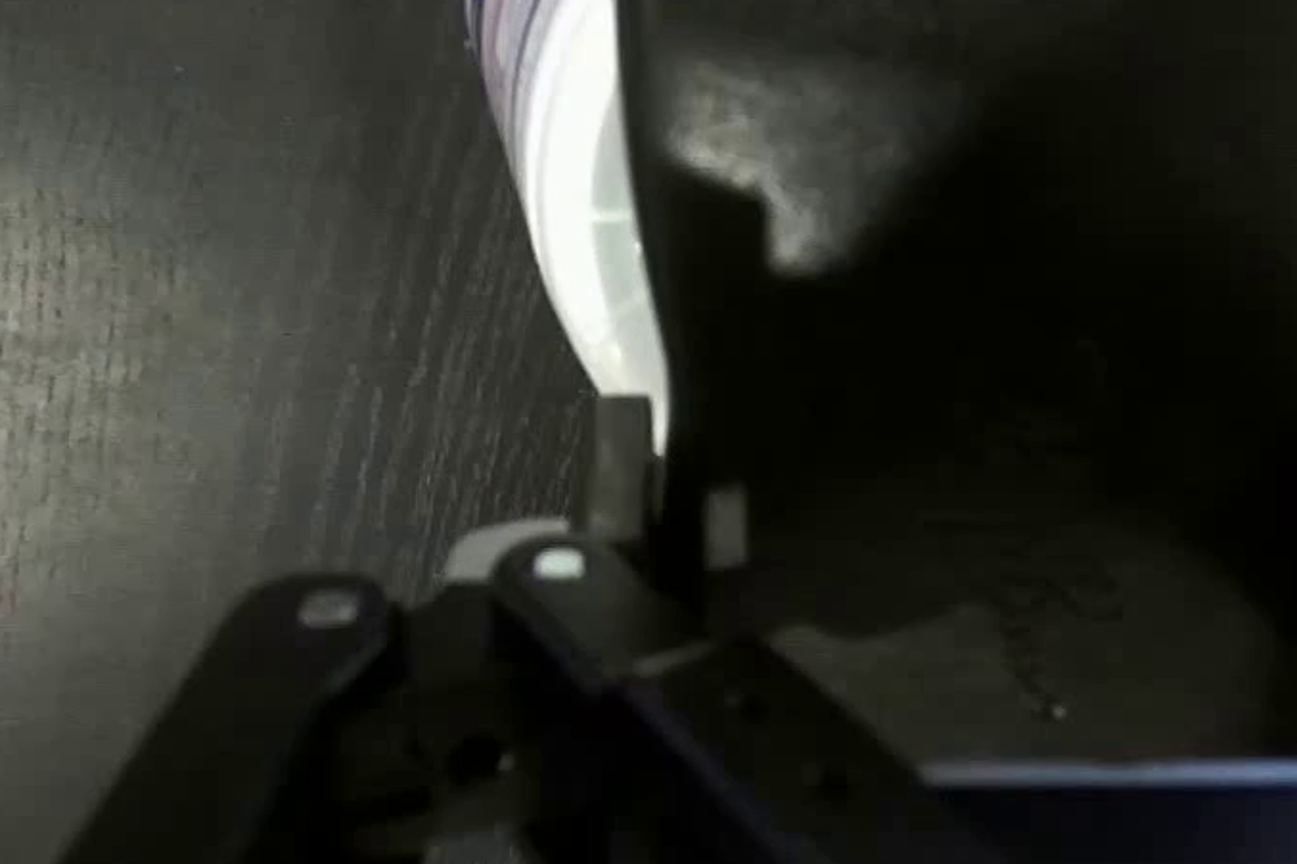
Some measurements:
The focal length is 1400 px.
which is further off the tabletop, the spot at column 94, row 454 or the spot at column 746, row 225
It's the spot at column 746, row 225.

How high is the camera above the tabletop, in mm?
The camera is at 394 mm.

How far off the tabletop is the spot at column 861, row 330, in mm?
It's 268 mm up.

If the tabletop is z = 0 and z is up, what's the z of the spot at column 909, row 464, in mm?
Its height is 270 mm.

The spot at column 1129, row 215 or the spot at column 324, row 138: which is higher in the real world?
It's the spot at column 1129, row 215.

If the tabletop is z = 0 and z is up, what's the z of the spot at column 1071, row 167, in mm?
It's 271 mm up.

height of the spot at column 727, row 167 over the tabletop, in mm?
It's 265 mm up.

